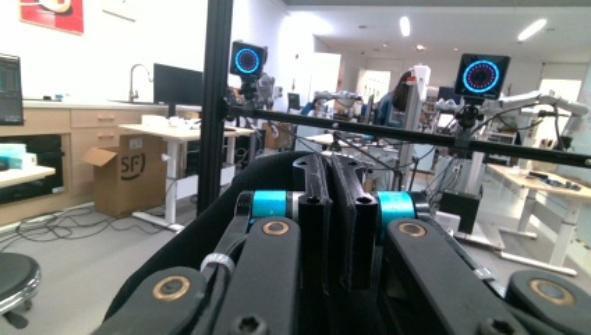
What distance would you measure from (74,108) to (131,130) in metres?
0.489

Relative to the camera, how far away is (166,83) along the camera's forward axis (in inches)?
115.34

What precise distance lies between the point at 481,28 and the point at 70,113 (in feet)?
20.561

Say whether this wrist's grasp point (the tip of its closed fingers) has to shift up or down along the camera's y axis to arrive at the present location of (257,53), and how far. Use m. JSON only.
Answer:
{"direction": "up", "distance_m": 0.471}

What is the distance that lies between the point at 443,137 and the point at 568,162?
361mm

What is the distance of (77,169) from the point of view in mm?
2409

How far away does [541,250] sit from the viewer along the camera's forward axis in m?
2.752

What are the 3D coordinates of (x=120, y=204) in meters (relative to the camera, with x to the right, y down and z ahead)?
(-1.358, 0.287, 2.333)

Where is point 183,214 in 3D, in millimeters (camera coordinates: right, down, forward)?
(-958, 399, 2574)

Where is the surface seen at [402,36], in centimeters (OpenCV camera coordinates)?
(199.7, -244.8, 565.8)

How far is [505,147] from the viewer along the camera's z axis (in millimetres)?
983

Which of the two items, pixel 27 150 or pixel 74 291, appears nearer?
pixel 74 291

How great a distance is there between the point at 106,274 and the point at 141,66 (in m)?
2.521

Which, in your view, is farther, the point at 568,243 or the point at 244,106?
the point at 568,243

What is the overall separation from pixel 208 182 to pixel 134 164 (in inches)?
50.89

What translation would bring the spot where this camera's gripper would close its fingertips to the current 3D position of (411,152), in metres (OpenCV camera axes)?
(0.674, -0.093, 1.666)

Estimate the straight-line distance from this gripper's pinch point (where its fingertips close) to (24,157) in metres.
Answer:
1.672

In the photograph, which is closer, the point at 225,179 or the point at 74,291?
the point at 74,291

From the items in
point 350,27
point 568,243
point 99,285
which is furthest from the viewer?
point 350,27

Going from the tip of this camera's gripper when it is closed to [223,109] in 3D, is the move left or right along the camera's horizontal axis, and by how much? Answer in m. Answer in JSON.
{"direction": "left", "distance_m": 0.342}

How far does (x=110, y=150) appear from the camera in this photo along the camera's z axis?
2.327 metres

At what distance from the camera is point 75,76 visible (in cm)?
280.2

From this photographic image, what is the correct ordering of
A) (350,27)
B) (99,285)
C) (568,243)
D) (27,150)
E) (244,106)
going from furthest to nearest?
(350,27), (568,243), (27,150), (99,285), (244,106)

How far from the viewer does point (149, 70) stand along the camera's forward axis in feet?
11.421

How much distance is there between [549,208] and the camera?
2766 millimetres

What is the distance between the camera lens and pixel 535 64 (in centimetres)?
592.7

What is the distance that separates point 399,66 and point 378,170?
5082mm
